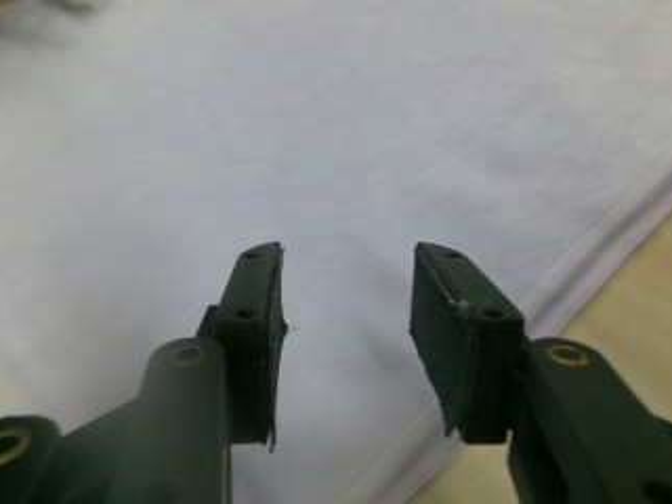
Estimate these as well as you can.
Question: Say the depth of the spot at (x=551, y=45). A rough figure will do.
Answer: 21 centimetres

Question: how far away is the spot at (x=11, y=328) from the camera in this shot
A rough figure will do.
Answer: 18 centimetres

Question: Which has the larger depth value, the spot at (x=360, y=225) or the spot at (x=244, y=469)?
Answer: the spot at (x=360, y=225)

